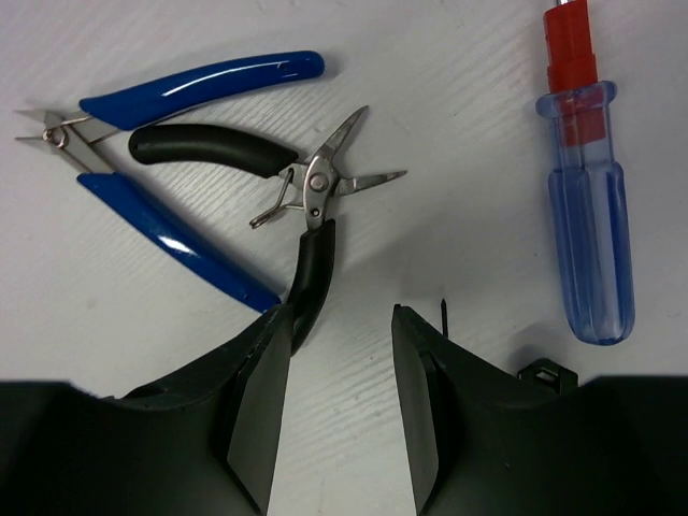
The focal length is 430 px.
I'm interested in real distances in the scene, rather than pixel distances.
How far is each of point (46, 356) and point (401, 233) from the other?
176 millimetres

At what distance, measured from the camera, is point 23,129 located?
164 millimetres

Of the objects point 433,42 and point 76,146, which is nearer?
point 433,42

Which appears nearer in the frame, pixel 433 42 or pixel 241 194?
pixel 433 42

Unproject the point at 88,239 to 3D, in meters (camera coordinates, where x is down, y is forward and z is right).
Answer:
(-0.007, 0.174, -0.104)

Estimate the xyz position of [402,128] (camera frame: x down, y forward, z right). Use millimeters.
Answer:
(-42, 139, 21)

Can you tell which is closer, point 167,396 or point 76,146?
point 167,396

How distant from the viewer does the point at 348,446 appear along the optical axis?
18.2 cm

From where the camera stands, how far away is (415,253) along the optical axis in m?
0.151

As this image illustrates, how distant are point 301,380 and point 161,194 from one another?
0.304 ft

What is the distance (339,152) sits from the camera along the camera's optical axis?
0.477 ft

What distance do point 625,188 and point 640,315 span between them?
0.045 m

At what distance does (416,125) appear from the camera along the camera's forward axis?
13.8 cm

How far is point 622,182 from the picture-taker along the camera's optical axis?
122mm

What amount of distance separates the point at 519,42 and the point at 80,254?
183mm

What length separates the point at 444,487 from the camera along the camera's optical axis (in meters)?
0.076

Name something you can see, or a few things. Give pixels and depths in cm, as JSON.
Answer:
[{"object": "blue screwdriver", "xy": [586, 247], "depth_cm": 12.8}]

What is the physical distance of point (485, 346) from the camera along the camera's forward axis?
0.157 meters
